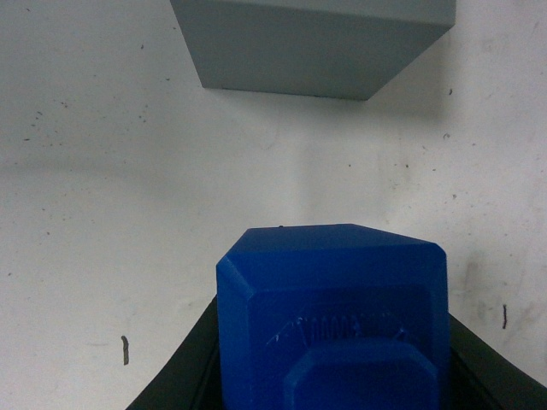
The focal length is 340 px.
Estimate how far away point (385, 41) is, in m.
0.12
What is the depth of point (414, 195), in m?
0.19
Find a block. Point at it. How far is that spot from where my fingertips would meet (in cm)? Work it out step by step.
Where the fingertips would meet: pixel (300, 285), depth ≈ 10.0 cm
Block: pixel (333, 311), depth ≈ 6.1 cm
Ahead = object depth − fingertip depth = 6.1 − 10.0 = -3.9 cm
Right of the fingertips ≈ 0.3 cm
Down from the fingertips ≈ -0.4 cm
Straight-line distance = √(ahead² + right² + down²) = √((-3.9)² + 0.3² + (-0.4)²) = 3.9 cm
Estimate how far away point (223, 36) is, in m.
0.12
